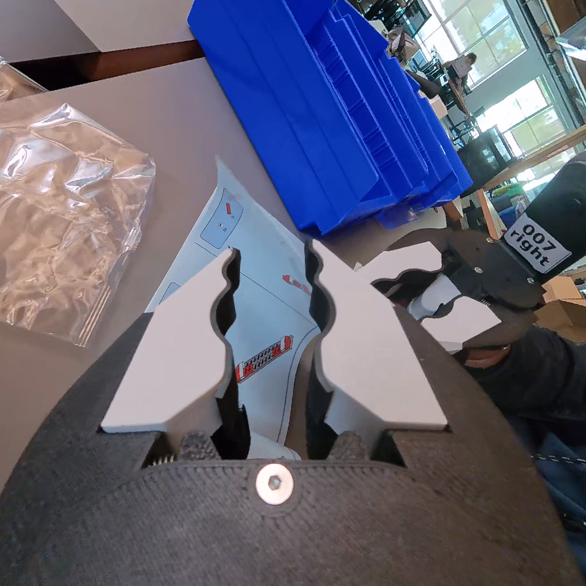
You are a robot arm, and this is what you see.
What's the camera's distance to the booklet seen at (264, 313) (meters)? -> around 0.249 meters
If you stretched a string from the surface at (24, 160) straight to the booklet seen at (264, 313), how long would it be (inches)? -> around 7.1 inches
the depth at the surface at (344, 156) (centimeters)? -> around 26.5 centimeters
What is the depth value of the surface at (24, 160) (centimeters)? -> around 15.3 centimeters
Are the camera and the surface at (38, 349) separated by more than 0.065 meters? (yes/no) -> yes
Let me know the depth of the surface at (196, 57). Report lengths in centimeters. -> around 31.9 centimeters
